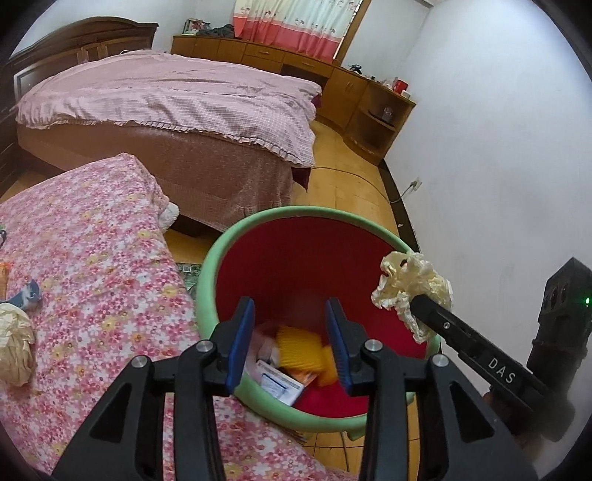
**Question:** From the viewpoint of this shot, is the surface at [471, 277] under 300 millimetres away?
**Answer:** no

**Question:** Report the point-to-point distance between the surface at [345, 274] and the pink quilt at [167, 96]. I need it in millimeters. Roughly is fine. Spell it out.
**Answer:** eight hundred seventeen millimetres

**Question:** Camera-to-wad at [411, 285] range, in millimeters? Roughly is fine. Spell it out.
**Answer:** one hundred sixty-six millimetres

**Question:** From where this photo was taken, how far away is the surface at [192, 178], in millimeters? Roughly is fine. Spell it out.
**Answer:** six hundred forty-six millimetres

**Question:** farther from camera: the pink quilt at [167, 96] or the surface at [316, 325]?
**Answer:** the pink quilt at [167, 96]

**Question:** Camera-to-surface at [345, 274] range, in millimeters? Roughly is fine. Spell it out.
**Answer:** three hundred twenty-one millimetres

**Question:** Which lies at the greater depth: the surface at [439, 188] or the surface at [174, 194]?
**Answer:** the surface at [439, 188]

**Question:** Camera-to-surface at [288, 267] range, in millimeters? Roughly is fine. Spell it out.
**Answer:** three hundred fifteen millimetres

